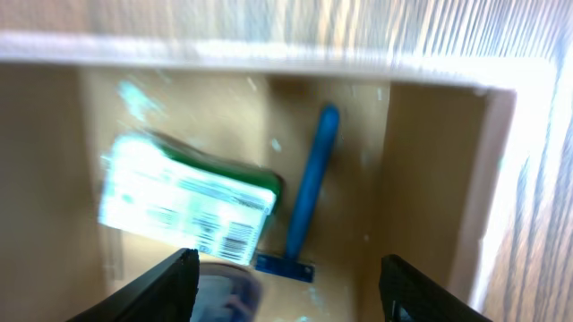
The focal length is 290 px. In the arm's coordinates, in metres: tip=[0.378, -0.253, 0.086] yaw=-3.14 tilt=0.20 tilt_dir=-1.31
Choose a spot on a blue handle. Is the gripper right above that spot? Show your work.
Blue handle: pixel (325, 137)
Where the gripper would land: (293, 178)
Gap right in the picture ≈ 0.018 m
Gap up in the picture ≈ 0.027 m
Picture right, in the arm's axes = (cos(yaw), sin(yaw)) = (cos(-3.14), sin(-3.14)) = (-1.000, -0.002)
Picture up, in the arm's axes = (-sin(yaw), cos(yaw)) = (0.002, -1.000)
Move = gap right × picture right + gap up × picture up = 0.018 × (-1.000, -0.002) + 0.027 × (0.002, -1.000) = (-0.018, -0.027) m
Goal = tip + move = (0.378, -0.253) + (-0.018, -0.027) = (0.360, -0.280) m
Length of the move = √((-0.018)² + (-0.027)²) = 0.032 m
Lined up (within 0.02 m)? 0.032 ≥ 0.02, so no
